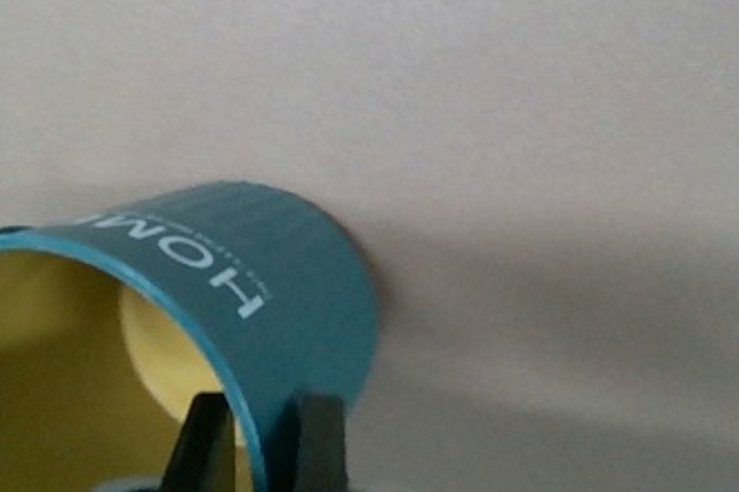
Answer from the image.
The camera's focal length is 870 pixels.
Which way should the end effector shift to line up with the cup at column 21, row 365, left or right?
left
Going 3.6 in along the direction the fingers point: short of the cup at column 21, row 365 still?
No
